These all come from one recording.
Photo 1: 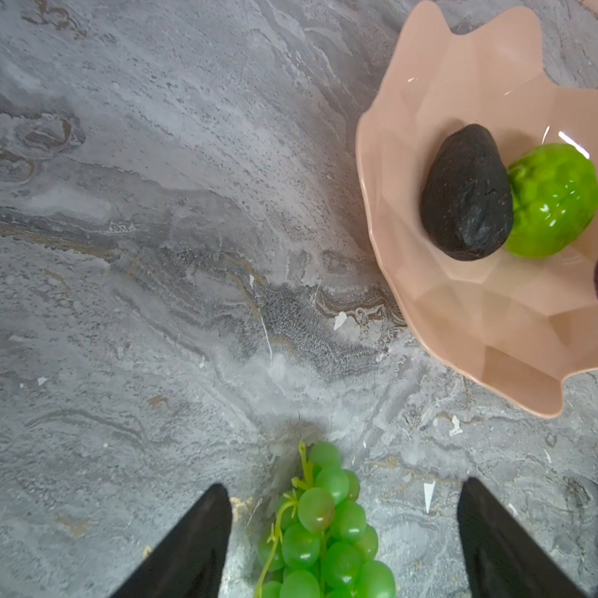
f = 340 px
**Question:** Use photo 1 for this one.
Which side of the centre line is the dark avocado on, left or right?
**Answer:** right

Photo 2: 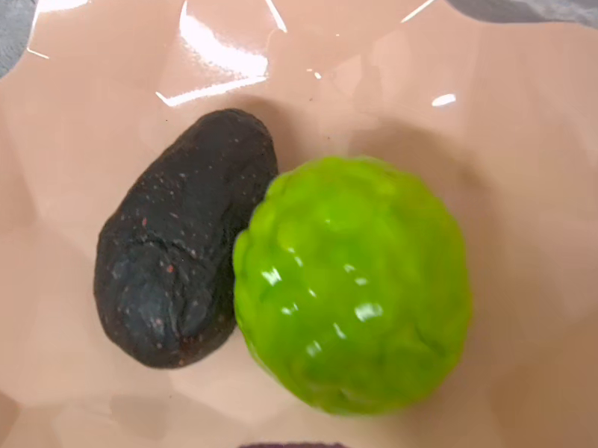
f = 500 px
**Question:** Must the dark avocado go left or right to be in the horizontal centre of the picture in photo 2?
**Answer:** right

